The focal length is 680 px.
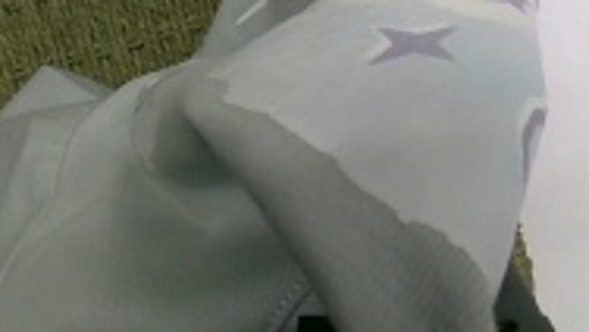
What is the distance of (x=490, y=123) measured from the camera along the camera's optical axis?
97 millimetres

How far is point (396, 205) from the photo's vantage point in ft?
0.28

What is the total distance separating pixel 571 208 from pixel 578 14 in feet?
0.28

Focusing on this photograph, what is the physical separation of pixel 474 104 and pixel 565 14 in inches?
9.15

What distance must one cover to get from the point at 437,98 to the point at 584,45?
0.24 m

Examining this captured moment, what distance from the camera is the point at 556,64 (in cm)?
30.1

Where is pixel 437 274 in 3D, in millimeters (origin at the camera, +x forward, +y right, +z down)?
(78, 17, 13)

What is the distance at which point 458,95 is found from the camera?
0.10 metres

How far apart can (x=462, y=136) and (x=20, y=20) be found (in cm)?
24.3

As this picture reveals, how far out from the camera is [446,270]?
7.8 centimetres

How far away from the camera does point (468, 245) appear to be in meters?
0.09

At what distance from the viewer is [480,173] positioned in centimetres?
9.2

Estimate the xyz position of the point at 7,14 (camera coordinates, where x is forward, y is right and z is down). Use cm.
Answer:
(29.0, -11.5, -6.0)

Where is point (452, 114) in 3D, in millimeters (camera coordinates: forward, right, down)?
(95, 22, -7)

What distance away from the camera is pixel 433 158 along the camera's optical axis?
9.1 cm

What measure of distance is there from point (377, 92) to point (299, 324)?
3.4 centimetres

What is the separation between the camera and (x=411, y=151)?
0.297 feet

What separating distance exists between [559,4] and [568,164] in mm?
71
